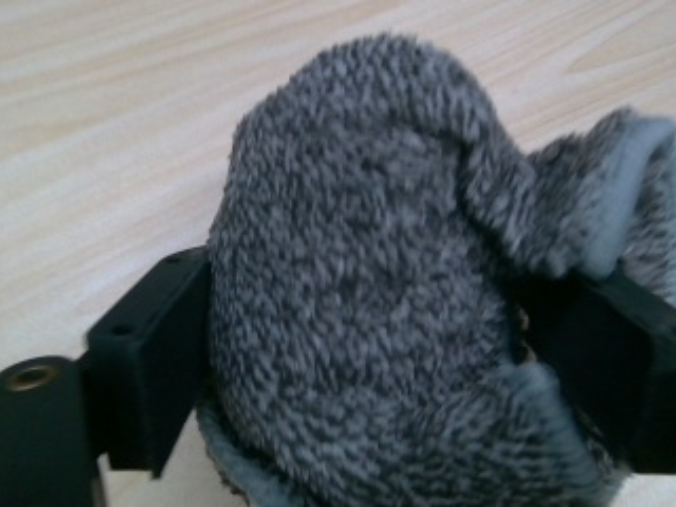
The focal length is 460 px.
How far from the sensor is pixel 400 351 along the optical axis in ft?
0.264

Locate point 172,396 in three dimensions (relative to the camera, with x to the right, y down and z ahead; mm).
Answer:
(-27, 24, 76)

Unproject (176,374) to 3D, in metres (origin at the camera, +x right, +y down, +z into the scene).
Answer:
(-0.027, 0.021, 0.077)

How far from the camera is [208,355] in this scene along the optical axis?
0.090 m

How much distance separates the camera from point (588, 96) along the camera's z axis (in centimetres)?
15.7

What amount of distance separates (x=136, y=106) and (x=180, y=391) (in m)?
0.119

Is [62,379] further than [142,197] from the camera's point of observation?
No

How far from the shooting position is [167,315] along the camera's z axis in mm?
74

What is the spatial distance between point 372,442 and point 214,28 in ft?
0.517

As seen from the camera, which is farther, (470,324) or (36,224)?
(36,224)

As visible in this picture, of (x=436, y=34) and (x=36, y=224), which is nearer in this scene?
(x=36, y=224)

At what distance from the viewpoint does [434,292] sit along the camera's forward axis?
0.267 ft

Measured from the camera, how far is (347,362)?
0.080 metres

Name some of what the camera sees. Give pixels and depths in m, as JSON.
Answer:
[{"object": "fuzzy grey crumpled cloth", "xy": [387, 286], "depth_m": 0.081}]

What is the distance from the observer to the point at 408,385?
0.081 meters

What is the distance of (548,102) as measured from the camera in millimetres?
157

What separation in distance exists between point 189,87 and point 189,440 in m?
0.116
